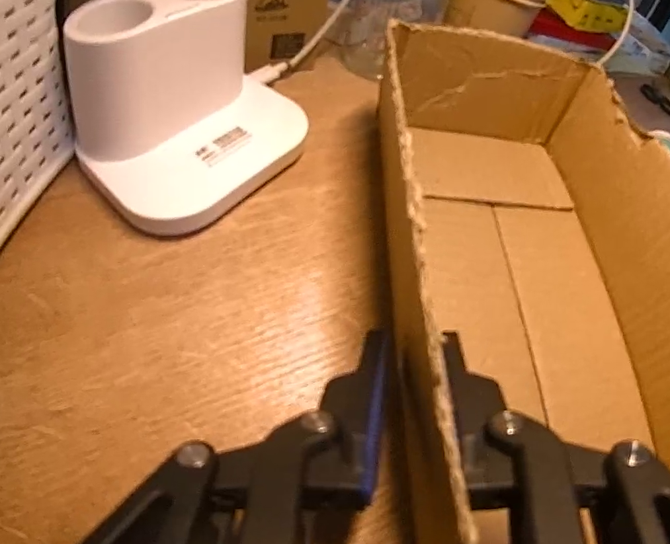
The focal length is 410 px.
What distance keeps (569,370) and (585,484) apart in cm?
9.6

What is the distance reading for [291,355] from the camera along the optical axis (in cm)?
13.9

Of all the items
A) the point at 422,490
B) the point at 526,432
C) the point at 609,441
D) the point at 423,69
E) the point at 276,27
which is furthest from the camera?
the point at 276,27

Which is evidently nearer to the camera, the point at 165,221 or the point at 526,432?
the point at 526,432

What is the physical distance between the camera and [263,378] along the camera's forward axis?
133 mm

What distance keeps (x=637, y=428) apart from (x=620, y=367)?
1.18 inches

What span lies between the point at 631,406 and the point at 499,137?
0.166 metres

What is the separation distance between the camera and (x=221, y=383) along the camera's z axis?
0.426 ft

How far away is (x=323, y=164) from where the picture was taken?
19.2 centimetres

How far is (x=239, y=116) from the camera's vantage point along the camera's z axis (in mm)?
187

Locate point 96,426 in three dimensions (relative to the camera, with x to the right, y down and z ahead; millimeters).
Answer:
(-83, 52, 113)

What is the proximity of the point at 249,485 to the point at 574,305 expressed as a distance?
0.157 meters

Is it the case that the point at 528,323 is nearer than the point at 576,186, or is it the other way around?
the point at 528,323

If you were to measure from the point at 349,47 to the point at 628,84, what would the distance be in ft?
1.203

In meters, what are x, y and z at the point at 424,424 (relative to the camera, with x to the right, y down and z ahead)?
(0.020, 0.037, 0.090)

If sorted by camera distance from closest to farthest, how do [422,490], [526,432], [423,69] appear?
[526,432], [422,490], [423,69]

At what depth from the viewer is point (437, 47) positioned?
17.3 centimetres

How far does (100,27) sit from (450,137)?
0.620 ft

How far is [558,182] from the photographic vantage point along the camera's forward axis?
20.2 centimetres

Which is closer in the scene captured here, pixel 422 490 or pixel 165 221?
pixel 422 490

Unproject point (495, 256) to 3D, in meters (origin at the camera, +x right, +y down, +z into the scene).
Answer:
(0.071, -0.006, 0.171)

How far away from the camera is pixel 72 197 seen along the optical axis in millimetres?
159

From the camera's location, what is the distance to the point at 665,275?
13.1 cm
